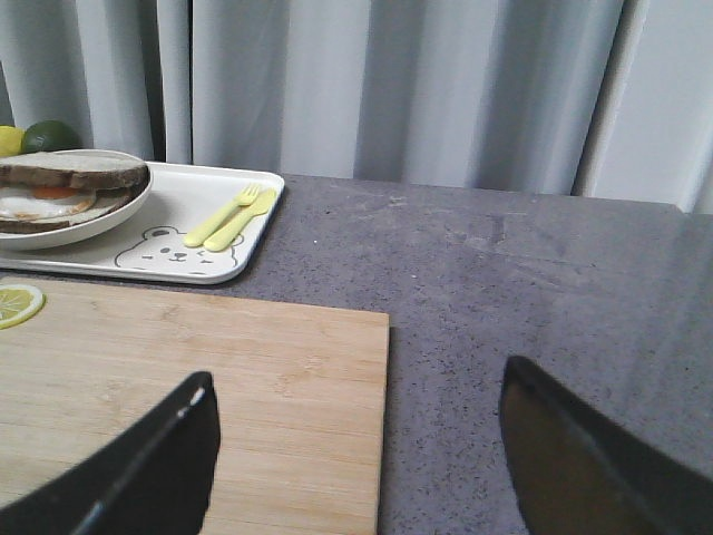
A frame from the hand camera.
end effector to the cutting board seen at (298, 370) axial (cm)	23.2
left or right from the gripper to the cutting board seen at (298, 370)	left
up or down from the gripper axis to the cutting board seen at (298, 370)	down
